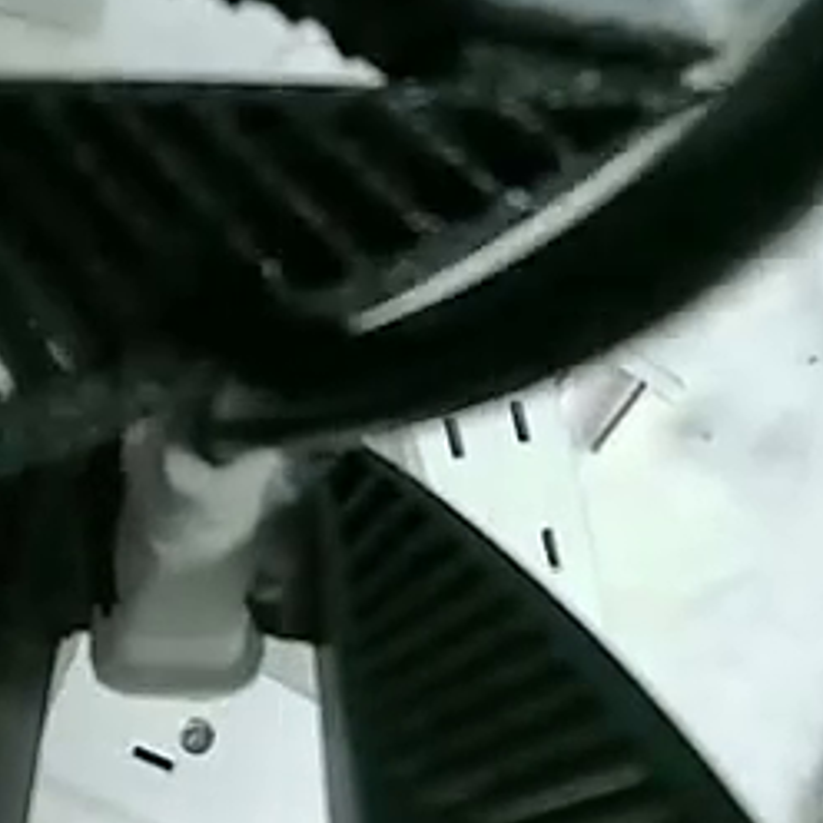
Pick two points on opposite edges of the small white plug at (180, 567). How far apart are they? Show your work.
True span ≈ 1.2 cm
Edge pixels: (113, 552), (255, 585)
Apparent span = √((255 - 113)² + (585 - 552)²) = 146 px
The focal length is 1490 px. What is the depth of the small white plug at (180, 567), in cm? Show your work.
Distance from the camera = focal length × true span / apparent span = 1490 × 1.2 / 146 = 12.2 cm
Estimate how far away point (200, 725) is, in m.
0.249
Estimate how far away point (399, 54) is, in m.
0.078
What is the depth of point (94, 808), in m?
0.247
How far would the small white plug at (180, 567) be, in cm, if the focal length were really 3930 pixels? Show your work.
Distance from the camera = focal length × true span / apparent span = 3930 × 1.2 / 146 = 32.3 cm
